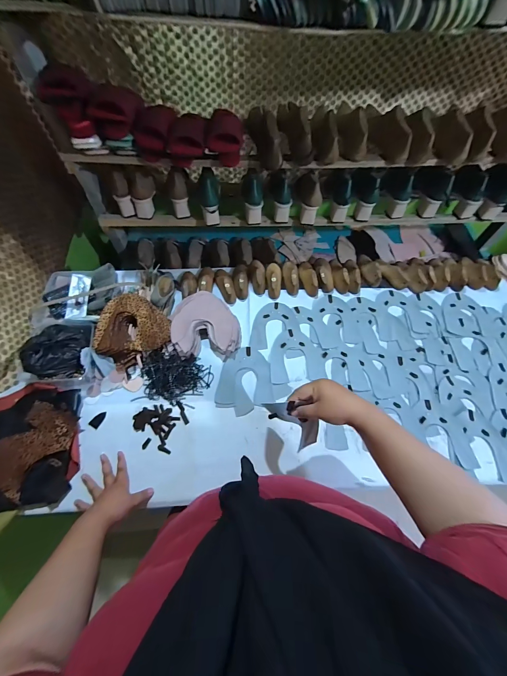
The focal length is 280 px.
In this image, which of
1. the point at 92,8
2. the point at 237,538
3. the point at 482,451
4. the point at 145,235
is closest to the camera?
the point at 237,538

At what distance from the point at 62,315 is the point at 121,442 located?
40.5 cm

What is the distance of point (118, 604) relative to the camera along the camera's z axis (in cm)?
25.0

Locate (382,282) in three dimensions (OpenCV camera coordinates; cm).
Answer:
(43.4, -18.8, 92.9)

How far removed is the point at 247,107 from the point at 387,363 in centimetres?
95.1

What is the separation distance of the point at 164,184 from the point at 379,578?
1111 millimetres

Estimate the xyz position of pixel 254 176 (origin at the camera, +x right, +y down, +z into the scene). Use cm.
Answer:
(0.3, -48.2, 82.2)

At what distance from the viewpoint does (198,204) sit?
88.9 centimetres

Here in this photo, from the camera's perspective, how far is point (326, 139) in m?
0.734

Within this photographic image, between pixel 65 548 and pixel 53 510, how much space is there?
21.6 centimetres

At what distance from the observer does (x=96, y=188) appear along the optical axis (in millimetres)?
873

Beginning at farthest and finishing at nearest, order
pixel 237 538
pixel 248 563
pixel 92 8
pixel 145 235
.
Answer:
1. pixel 145 235
2. pixel 92 8
3. pixel 237 538
4. pixel 248 563

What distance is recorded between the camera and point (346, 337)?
2.700 feet

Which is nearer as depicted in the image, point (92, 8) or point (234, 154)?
point (92, 8)

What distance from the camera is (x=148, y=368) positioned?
74.1cm

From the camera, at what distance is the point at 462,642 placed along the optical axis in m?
0.156

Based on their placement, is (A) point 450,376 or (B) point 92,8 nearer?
(B) point 92,8

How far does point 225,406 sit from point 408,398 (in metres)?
0.482

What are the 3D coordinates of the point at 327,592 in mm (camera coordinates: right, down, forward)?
(53, 184, 200)

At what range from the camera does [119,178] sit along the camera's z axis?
2.712 ft

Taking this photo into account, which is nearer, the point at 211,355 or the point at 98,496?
the point at 98,496

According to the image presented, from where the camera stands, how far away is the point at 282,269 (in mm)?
925

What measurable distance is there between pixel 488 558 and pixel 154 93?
4.251ft
